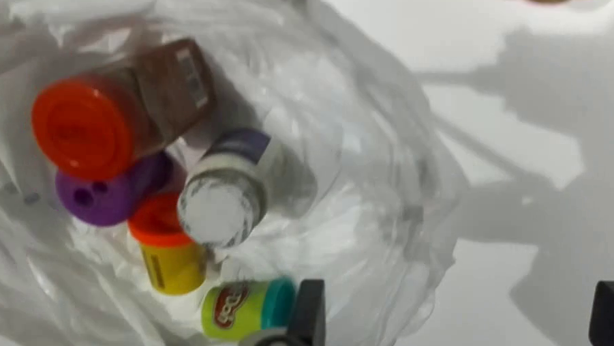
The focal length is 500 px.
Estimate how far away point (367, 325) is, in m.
0.365
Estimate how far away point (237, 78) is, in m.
0.301
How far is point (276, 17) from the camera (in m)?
0.228
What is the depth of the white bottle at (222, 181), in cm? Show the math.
Real span ~ 4.5 cm
Endpoints: (197, 162), (265, 213)
Apparent span = sqrt((265 - 197)**2 + (213 - 162)**2) = 85 px
Depth = focal length * real span / apparent span = 500 * 4.5 / 85 = 26.5 cm
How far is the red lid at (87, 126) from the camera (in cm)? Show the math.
Real span ~ 4.6 cm
Endpoints: (53, 161), (126, 88)
Apparent span = sqrt((126 - 53)**2 + (161 - 88)**2) = 103 px
Depth = focal length * real span / apparent span = 500 * 4.6 / 103 = 22.3 cm
